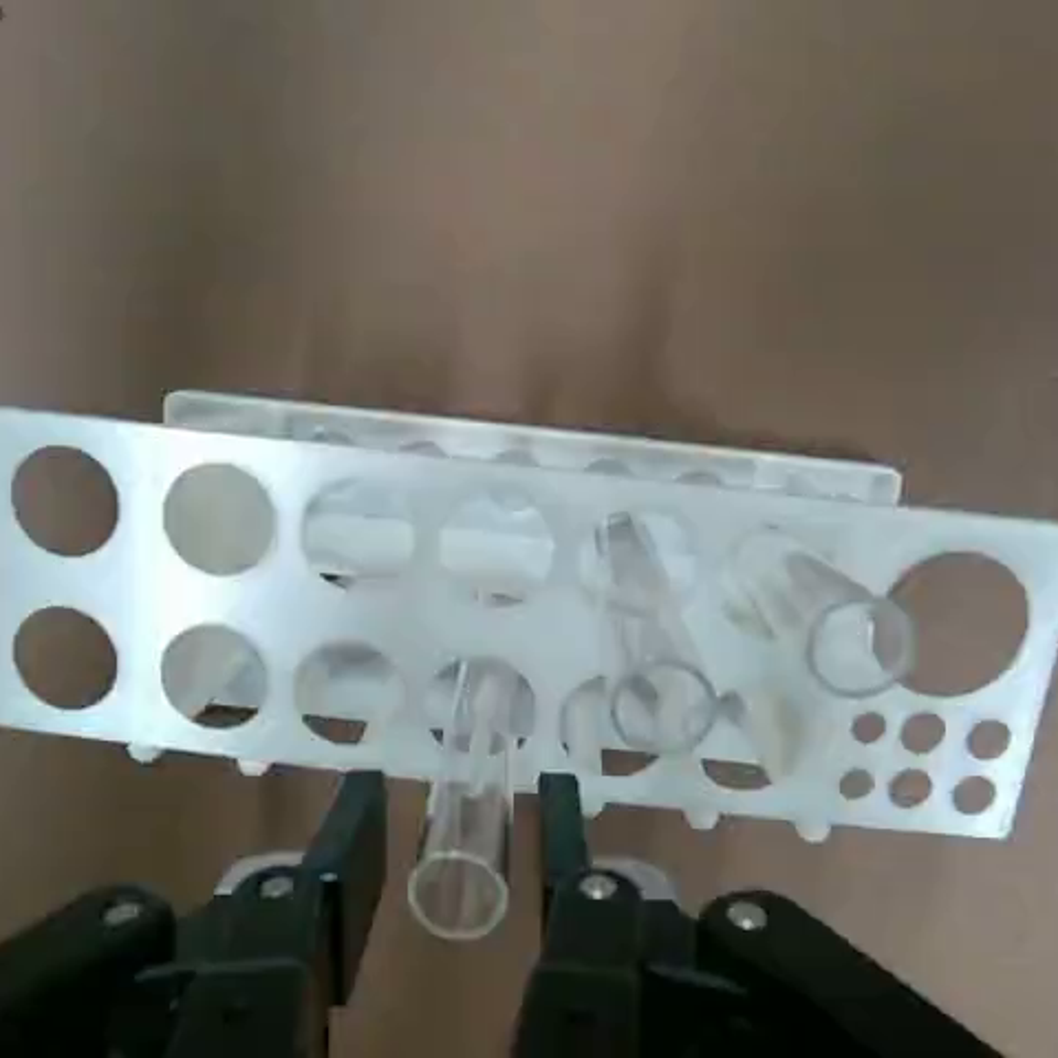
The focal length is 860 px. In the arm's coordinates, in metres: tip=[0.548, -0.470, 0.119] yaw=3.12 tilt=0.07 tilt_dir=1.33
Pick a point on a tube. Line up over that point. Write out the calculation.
Tube: at (470, 821)
Where the gripper would land: (463, 817)
Offset right in the picture ≈ 0.003 m
Offset up in the picture ≈ 0.009 m
Picture right, in the arm's axes = (cos(yaw), sin(yaw)) = (cos(3.12), sin(3.12)) = (-1.000, 0.022)
Picture up, in the arm's axes = (-sin(yaw), cos(yaw)) = (-0.022, -1.000)
Move = offset right × picture right + offset up × picture up = 0.003 × (-1.000, 0.022) + 0.009 × (-0.022, -1.000) = (-0.003, -0.009) m
New position = tip + move = (0.548, -0.470) + (-0.003, -0.009) = (0.545, -0.479) m
Distance to move = √((-0.003)² + (-0.009)²) = 0.009 m
Lined up before moving (within 0.02 m)? 0.009 < 0.02, so yes
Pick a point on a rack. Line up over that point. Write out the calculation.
Rack: at (527, 620)
Where the gripper would land: (463, 817)
Offset right in the picture ≈ 0.011 m
Offset up in the picture ≈ 0.031 m
Picture right, in the arm's axes = (cos(yaw), sin(yaw)) = (cos(3.12), sin(3.12)) = (-1.000, 0.022)
Picture up, in the arm's axes = (-sin(yaw), cos(yaw)) = (-0.022, -1.000)
Move = offset right × picture right + offset up × picture up = 0.011 × (-1.000, 0.022) + 0.031 × (-0.022, -1.000) = (-0.012, -0.031) m
New position = tip + move = (0.548, -0.470) + (-0.012, -0.031) = (0.536, -0.501) m
Distance to move = √((-0.012)² + (-0.031)²) = 0.033 m
Lined up before moving (within 0.02 m)? 0.033 ≥ 0.02, so no
